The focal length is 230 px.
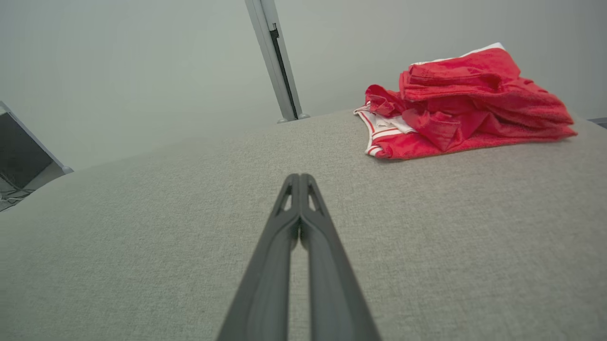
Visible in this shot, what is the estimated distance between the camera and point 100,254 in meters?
0.263

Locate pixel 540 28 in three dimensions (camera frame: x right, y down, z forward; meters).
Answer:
(0.609, -0.353, 0.553)

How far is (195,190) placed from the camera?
313mm

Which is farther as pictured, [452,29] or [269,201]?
[452,29]

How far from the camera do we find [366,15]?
56.7 cm

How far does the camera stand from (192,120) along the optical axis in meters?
0.769

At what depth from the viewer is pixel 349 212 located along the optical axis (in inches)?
8.82

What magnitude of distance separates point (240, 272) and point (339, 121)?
0.277 meters

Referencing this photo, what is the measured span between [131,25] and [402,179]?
77.1 centimetres

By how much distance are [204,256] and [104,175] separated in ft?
1.266

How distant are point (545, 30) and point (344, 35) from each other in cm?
51.7

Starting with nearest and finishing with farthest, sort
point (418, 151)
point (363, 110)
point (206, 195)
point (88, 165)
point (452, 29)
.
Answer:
point (418, 151), point (206, 195), point (363, 110), point (452, 29), point (88, 165)

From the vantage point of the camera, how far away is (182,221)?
0.269 meters

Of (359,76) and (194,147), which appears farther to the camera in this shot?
(359,76)

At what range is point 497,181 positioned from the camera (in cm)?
21.5

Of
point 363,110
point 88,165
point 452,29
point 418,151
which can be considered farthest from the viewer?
point 88,165

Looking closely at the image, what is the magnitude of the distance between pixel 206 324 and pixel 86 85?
89.6 cm

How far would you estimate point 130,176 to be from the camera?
40.7 centimetres

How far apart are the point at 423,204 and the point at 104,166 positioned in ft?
2.079

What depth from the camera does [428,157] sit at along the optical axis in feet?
0.848

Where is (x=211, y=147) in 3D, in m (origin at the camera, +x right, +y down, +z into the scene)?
(-0.166, -0.035, 0.425)

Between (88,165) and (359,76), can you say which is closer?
(359,76)

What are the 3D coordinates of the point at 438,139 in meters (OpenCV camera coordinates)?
(0.148, -0.029, 0.250)
